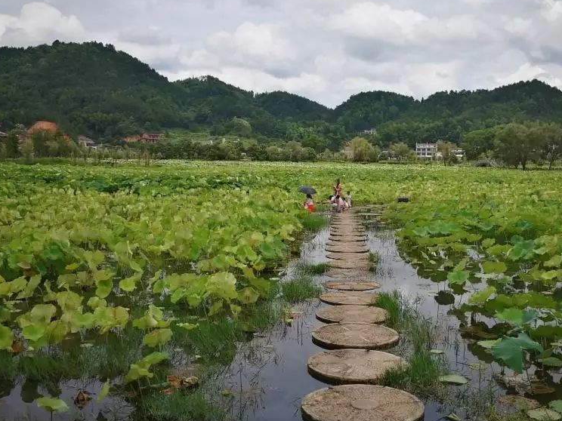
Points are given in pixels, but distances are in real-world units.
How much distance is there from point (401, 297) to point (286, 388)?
99.9 inches

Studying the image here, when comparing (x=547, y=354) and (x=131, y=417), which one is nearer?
(x=131, y=417)

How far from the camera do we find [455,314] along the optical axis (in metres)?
5.44

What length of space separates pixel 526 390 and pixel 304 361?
60.9 inches

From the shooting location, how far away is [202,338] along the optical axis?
457 centimetres

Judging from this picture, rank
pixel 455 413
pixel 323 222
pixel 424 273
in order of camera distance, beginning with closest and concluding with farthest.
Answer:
pixel 455 413 < pixel 424 273 < pixel 323 222

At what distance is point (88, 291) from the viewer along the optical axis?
6061mm

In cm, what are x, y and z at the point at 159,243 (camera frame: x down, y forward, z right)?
(38, 686, -141)

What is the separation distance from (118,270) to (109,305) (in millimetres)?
1502

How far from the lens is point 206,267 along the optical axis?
5884mm

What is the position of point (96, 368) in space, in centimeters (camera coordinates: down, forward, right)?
(108, 406, -125)

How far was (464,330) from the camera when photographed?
16.1 ft

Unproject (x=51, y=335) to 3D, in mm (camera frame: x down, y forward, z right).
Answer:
(814, 3915, -1490)

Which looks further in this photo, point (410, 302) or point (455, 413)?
point (410, 302)

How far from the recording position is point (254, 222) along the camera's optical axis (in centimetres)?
871

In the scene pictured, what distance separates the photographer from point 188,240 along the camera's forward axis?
22.5 feet

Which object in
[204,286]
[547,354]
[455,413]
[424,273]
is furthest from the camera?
[424,273]

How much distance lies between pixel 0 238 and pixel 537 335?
597 cm

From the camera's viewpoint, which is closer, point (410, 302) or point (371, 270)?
point (410, 302)

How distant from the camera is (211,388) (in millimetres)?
3675

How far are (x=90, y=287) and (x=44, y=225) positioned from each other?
2.45 meters

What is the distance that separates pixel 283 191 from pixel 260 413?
1428 cm

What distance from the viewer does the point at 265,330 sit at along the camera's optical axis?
4934mm
